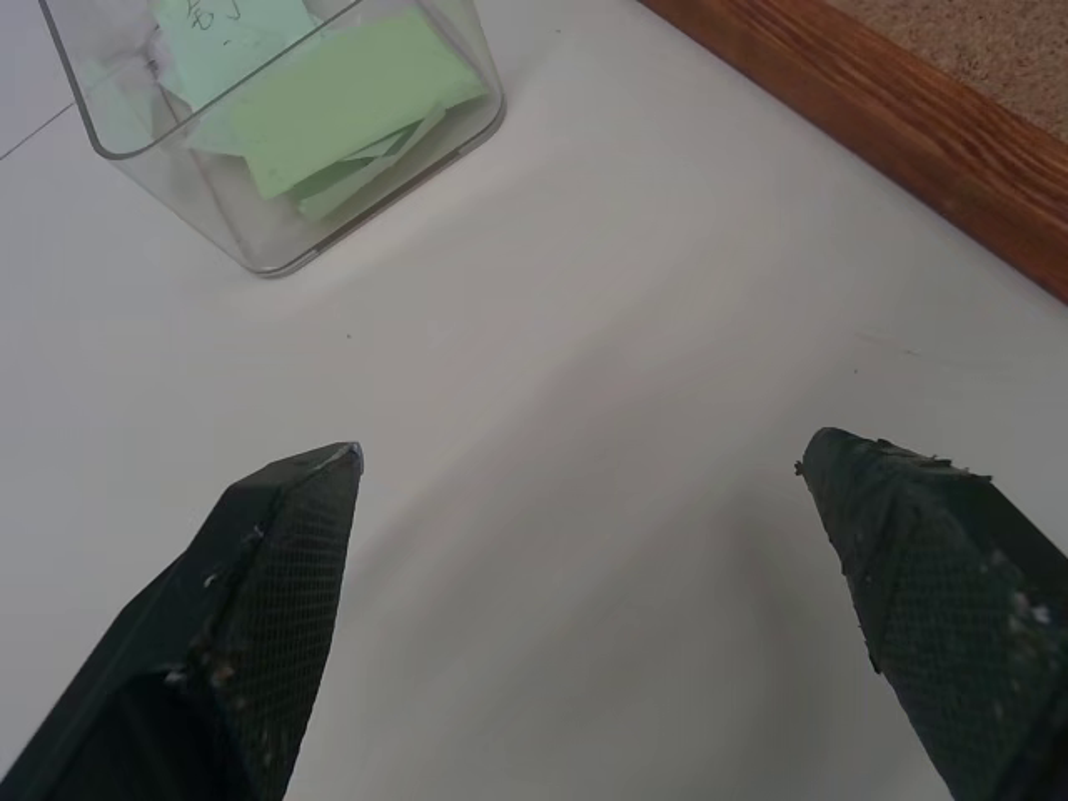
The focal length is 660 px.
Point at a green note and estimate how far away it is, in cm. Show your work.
Location: (317, 120)
Edge pixels: (241, 146), (446, 45)
Span in pixels = √((446 - 241)² + (146 - 45)²) = 229 px
Real span ≈ 7.0 cm
Depth = focal length × real span / span in pixels = 660 × 7.0 / 229 = 20.2 cm
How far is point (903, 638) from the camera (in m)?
0.078
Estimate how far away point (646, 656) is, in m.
0.131
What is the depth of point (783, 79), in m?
0.175
